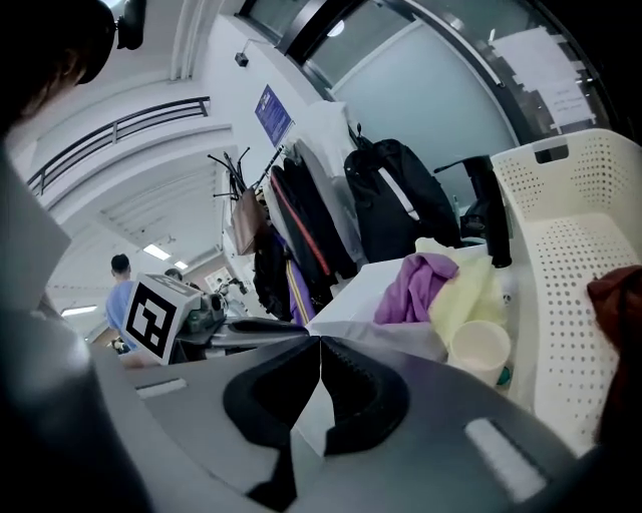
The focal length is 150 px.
What's the camera depth reading for the spot at [321, 314]?
Answer:
Roughly 0.354 metres.
Could you figure out which of the spot at [458, 246] and the spot at [270, 335] is farther away?
Answer:
Farther: the spot at [458, 246]
Find out if the spot at [211, 189] is farther than 1 metre from the camera
Answer:
Yep.
Which of these two is further from the camera: the spot at [251, 198], the spot at [379, 260]?
Answer:
The spot at [251, 198] sits farther back.
distance from camera to the spot at [198, 145]?
Answer:
About 1.153 metres from the camera.
How much is the distance from the spot at [211, 189] to the spot at [270, 335]?
Answer:
roughly 3.158 metres
Measure how far the spot at [198, 145] and the spot at [379, 260] are from each other.
Answer:
I'd say 2.095 metres.
Judging from the image, how far is the spot at [251, 198] from the spot at [458, 246]?
Answer:
Around 0.889 metres, point to point.
